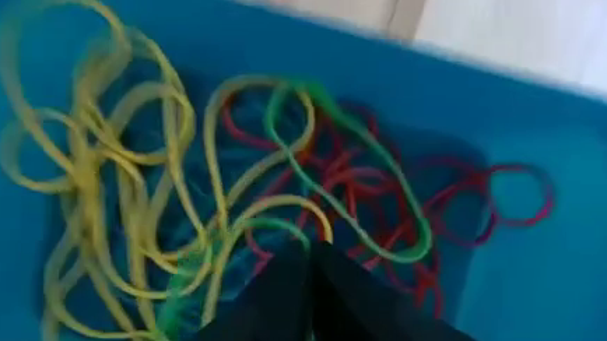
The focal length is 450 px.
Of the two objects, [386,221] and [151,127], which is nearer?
[151,127]

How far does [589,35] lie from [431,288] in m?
0.127

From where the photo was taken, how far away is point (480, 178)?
187 millimetres

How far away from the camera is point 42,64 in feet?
0.491

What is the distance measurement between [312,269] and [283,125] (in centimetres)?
9.1

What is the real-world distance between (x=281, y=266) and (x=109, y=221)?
0.098m

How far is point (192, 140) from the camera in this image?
16.5 centimetres

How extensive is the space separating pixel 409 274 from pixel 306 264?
106 mm

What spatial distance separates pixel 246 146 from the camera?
0.170 metres

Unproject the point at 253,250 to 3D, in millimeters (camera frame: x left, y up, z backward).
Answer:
(19, -31, -171)

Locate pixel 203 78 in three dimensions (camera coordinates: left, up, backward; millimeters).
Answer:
(36, 33, -163)

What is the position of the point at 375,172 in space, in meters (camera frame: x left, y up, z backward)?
(-0.028, -0.001, -0.180)

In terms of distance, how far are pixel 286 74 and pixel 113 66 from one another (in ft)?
0.199

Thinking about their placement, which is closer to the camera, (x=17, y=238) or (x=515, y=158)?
(x=17, y=238)

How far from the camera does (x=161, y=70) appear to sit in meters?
0.159

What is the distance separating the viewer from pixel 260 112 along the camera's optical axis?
169 millimetres

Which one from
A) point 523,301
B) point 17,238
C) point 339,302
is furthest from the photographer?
point 523,301

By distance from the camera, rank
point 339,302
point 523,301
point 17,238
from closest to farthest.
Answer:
point 339,302, point 17,238, point 523,301

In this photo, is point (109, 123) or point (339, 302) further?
point (109, 123)

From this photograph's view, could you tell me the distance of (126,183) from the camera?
16.0cm

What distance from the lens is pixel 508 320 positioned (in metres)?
0.179

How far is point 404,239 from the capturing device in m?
0.184

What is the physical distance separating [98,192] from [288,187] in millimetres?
70
